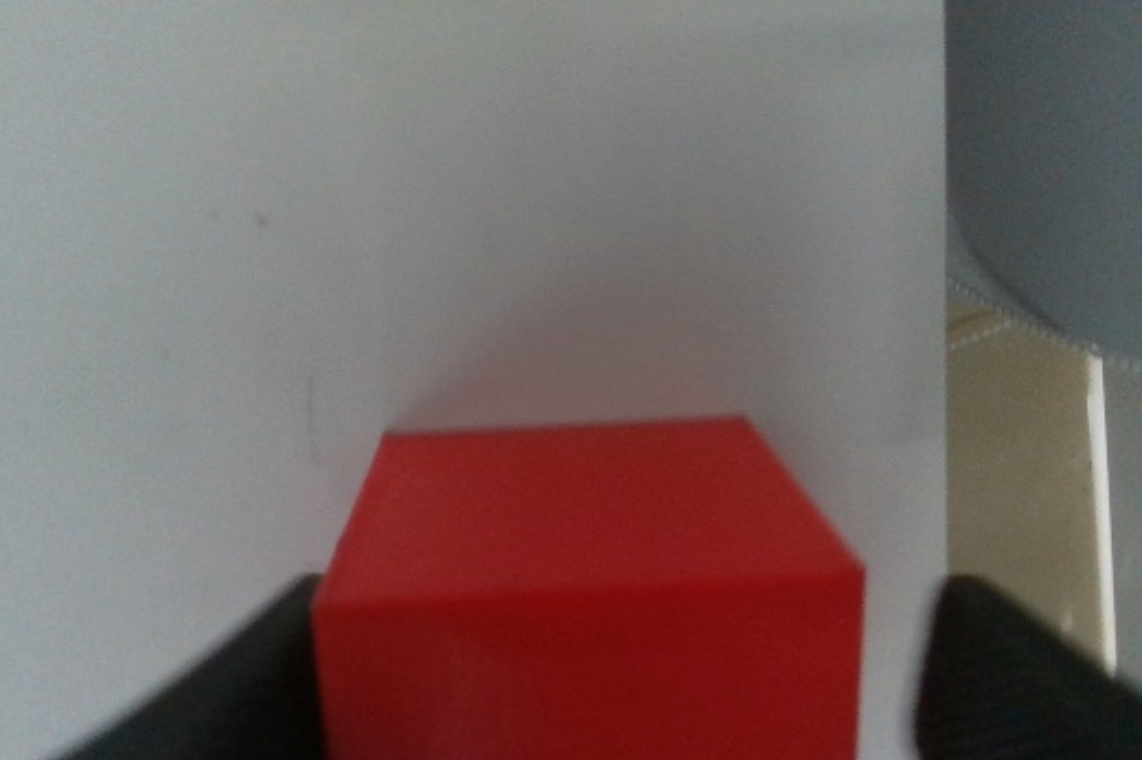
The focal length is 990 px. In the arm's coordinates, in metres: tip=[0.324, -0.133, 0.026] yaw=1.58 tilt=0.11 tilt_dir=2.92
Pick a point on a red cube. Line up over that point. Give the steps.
Red cube: pixel (586, 603)
Going straight down, the gripper lands at: (636, 656)
Error right in the picture ≈ -0.007 m
Error up in the picture ≈ 0.017 m
Picture right, in the arm's axes = (cos(yaw), sin(yaw)) = (cos(1.58), sin(1.58)) = (-0.009, 1.000)
Picture up, in the arm's axes = (-sin(yaw), cos(yaw)) = (-1.000, -0.009)
Move = error right × picture right + error up × picture up = -0.007 × (-0.009, 1.000) + 0.017 × (-1.000, -0.009) = (-0.017, -0.007) m
Goal = tip + move = (0.324, -0.133) + (-0.017, -0.007) = (0.307, -0.140) m
Distance to move = √((-0.017)² + (-0.007)²) = 0.018 m
Lined up before the move (within 0.02 m)? 0.018 < 0.02, so yes
